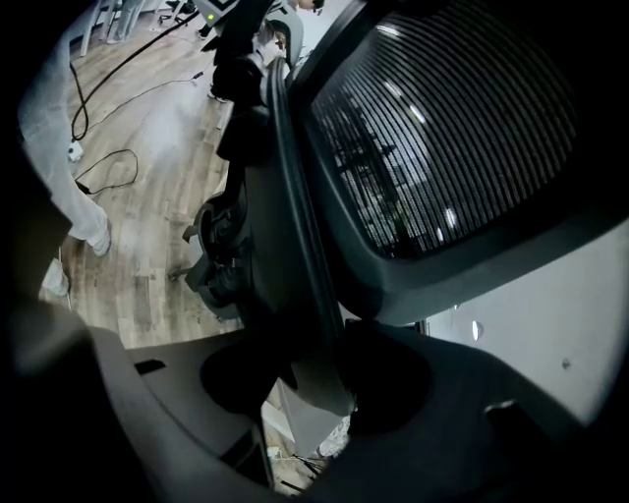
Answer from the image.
Q: Give me the range from the camera to the spot at pixel (225, 172). I need it in centimeters.
A: approximately 102.7 cm
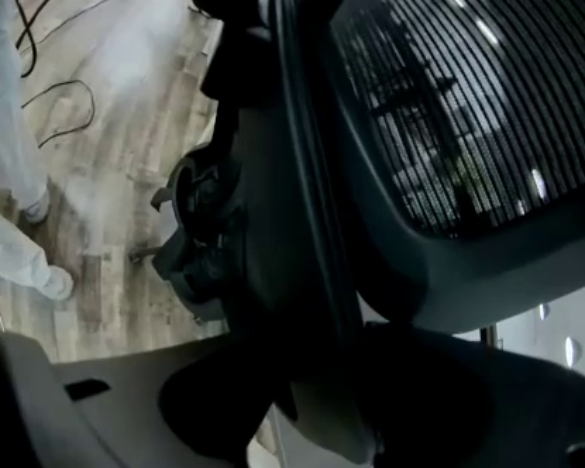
Q: Give me the range from the camera to the spot at pixel (176, 305). I need it in centimeters.
A: approximately 89.0 cm
